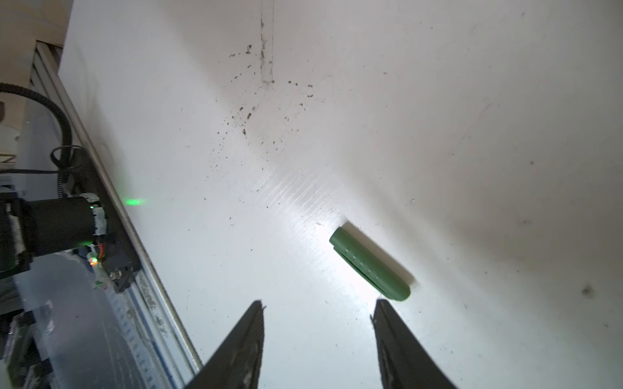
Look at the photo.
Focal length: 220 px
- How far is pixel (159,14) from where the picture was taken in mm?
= 226
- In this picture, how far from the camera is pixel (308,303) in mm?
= 176
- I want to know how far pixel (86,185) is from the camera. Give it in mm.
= 307
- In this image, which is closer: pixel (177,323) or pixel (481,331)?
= pixel (481,331)
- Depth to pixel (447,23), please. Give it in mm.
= 119
